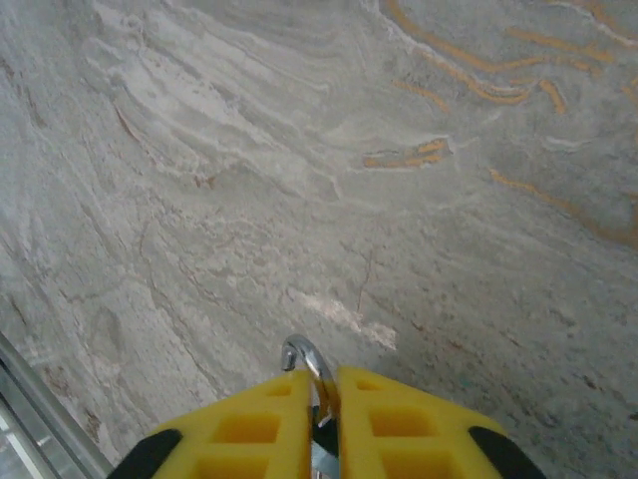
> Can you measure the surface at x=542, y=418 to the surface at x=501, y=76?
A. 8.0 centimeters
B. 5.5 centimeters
A
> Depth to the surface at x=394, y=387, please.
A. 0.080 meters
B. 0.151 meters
A
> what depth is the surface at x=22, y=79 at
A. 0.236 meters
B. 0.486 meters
A
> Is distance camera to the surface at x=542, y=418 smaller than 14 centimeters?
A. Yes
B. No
A
